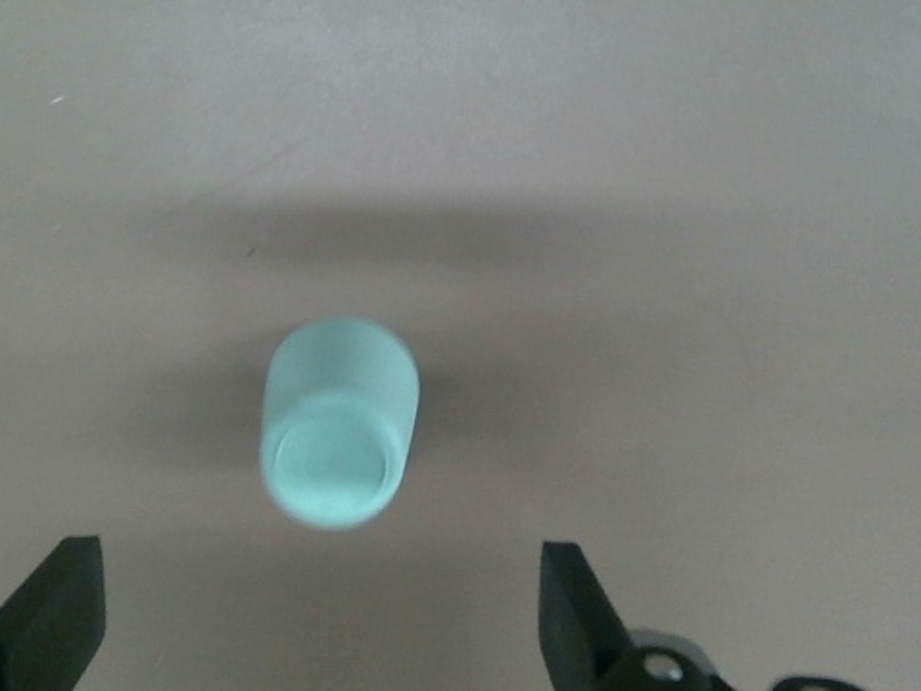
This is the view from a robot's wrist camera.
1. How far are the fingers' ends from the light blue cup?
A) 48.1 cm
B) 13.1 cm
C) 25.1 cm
B
